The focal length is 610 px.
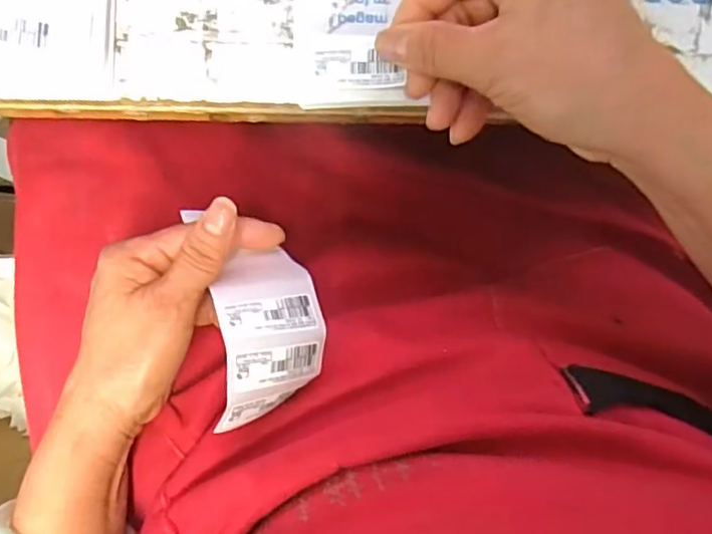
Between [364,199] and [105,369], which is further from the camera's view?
[364,199]

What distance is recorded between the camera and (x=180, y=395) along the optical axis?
0.326 metres

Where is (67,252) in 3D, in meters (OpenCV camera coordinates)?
(-0.178, -0.009, 0.367)

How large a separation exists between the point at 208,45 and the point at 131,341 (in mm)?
151

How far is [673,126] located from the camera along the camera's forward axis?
0.728 feet

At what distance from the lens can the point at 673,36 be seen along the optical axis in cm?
33.3

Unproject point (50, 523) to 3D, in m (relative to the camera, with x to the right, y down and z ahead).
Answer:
(-0.137, 0.115, 0.267)

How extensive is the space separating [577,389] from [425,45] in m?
0.165

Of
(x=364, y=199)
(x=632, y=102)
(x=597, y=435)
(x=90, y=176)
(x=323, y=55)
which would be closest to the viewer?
(x=632, y=102)

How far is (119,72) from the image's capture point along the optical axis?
29.7 cm

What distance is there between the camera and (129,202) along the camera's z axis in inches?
14.15

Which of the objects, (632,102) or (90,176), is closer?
(632,102)

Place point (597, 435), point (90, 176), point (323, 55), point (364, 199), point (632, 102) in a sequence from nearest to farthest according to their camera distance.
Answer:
point (632, 102), point (597, 435), point (323, 55), point (90, 176), point (364, 199)

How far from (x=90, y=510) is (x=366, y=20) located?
10.79 inches

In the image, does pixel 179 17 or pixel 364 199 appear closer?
pixel 179 17

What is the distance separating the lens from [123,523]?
0.305 metres

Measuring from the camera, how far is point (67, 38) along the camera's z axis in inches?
10.81

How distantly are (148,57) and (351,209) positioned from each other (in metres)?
0.174

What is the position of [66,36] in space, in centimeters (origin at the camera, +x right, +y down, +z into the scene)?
(-13.3, -10.6, 27.4)

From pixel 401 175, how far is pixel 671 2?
18.8cm

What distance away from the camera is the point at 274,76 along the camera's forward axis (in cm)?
29.9

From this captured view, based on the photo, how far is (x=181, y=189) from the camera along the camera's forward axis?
0.387m

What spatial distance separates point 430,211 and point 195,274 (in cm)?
19.3
